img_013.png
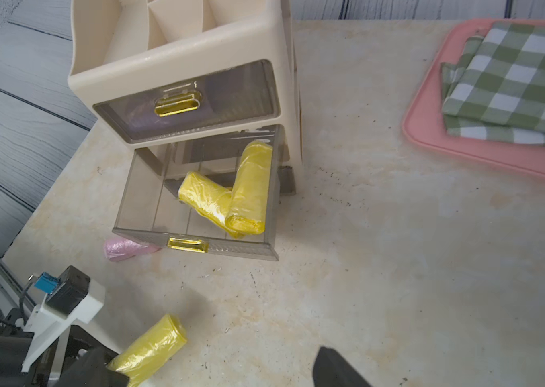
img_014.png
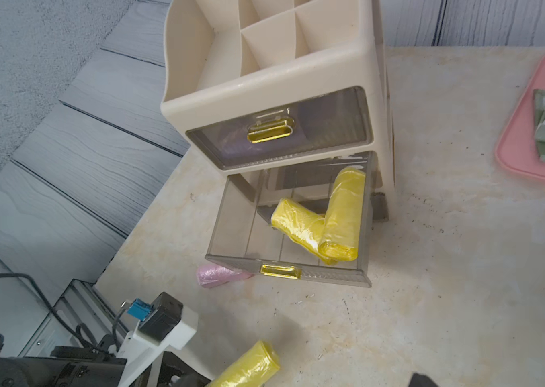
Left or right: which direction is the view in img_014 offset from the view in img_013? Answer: Left
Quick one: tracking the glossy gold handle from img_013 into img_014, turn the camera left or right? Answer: Right
